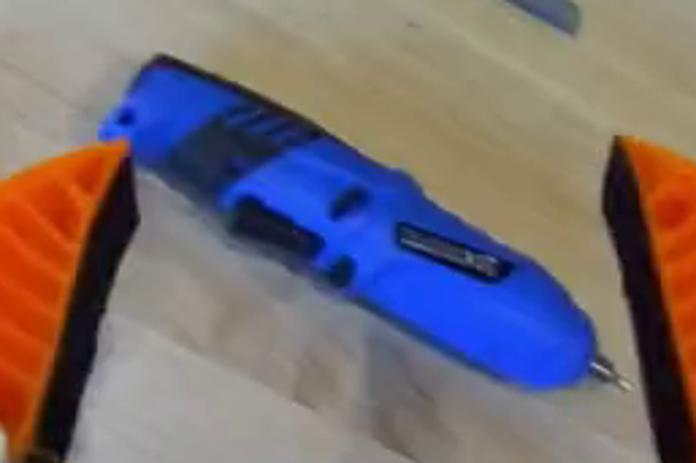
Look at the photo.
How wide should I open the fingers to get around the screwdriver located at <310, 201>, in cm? Close to 5 centimetres.
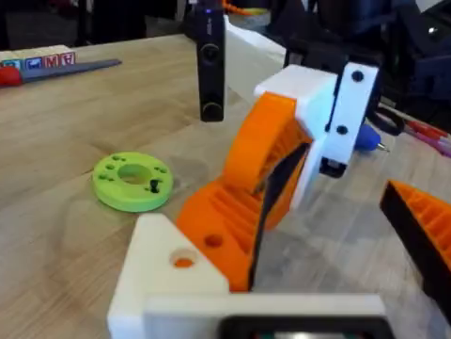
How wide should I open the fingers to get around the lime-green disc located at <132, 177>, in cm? Close to 9 centimetres.
